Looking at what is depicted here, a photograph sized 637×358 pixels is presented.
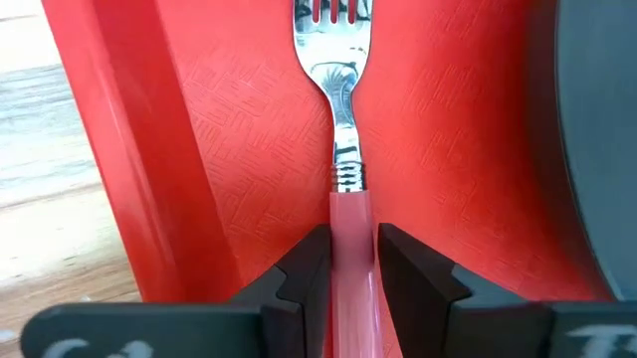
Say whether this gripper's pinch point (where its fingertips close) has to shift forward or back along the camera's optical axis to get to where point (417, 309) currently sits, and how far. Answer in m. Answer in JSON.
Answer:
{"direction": "back", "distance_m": 0.038}

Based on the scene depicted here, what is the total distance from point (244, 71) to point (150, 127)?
33 millimetres

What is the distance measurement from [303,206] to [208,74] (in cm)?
5.1

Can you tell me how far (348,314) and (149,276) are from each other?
0.059 meters

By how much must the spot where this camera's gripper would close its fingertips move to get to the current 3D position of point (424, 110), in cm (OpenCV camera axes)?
(2.7, -4.5, 0.8)

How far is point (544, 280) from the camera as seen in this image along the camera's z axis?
136mm

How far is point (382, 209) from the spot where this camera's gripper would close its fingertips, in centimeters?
1.6

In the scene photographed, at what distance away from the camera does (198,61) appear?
0.322ft

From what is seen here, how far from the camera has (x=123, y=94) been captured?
80 mm

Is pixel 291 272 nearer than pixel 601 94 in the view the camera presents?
Yes

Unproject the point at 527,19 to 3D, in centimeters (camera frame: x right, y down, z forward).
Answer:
(8.1, -6.5, 12.6)

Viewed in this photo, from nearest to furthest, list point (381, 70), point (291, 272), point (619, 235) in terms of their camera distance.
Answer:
point (291, 272), point (381, 70), point (619, 235)

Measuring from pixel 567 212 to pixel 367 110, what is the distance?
0.071 m

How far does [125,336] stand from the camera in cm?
3.6

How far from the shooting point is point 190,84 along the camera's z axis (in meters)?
0.098

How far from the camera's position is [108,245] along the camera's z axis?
0.095 meters

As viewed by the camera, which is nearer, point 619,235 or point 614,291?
point 614,291

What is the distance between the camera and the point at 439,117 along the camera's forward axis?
11.9 centimetres

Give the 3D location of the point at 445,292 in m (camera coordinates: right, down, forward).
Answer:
(0.024, 0.021, 0.062)

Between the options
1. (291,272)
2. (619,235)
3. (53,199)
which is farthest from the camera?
(619,235)

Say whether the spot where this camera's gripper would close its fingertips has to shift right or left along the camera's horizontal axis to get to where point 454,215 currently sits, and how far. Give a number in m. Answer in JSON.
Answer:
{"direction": "right", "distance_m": 0.041}

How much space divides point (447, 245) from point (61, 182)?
0.129 metres

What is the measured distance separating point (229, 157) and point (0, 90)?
6.2 centimetres

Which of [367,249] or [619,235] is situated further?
[619,235]

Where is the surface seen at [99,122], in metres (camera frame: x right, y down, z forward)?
(-0.053, -0.014, 0.077)

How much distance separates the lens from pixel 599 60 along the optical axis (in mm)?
129

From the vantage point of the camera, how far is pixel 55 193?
91 millimetres
